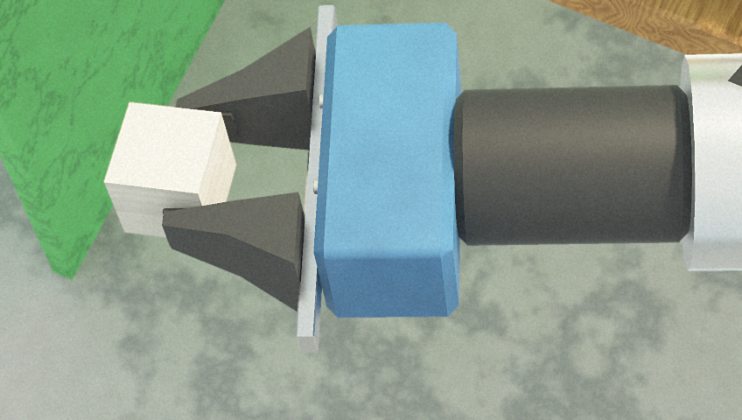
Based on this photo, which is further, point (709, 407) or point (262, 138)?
point (709, 407)

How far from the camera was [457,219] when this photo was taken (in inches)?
23.13

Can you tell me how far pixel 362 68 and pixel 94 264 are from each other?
1.072 meters

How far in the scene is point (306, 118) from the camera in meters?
0.618

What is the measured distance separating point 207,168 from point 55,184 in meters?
0.911

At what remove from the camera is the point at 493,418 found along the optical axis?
1587mm

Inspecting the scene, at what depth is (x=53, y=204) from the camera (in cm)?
150.0

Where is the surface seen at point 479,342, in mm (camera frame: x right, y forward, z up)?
(98, 1614, -120)

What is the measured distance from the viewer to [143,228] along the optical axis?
24.30 inches

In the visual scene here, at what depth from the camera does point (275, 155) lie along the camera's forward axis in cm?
168.3

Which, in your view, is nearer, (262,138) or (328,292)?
(328,292)

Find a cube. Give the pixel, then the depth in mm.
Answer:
[167, 164], 596 mm

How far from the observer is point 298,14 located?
1.740 meters

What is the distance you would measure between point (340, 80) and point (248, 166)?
3.554 ft

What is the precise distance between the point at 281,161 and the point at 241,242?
3.617 feet

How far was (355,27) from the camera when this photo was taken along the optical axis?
2.005 ft

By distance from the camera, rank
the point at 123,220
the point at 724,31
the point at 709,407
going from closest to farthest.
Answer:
the point at 123,220
the point at 724,31
the point at 709,407

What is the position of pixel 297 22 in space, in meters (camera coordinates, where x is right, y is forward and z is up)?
(-0.071, 1.737, 0.182)
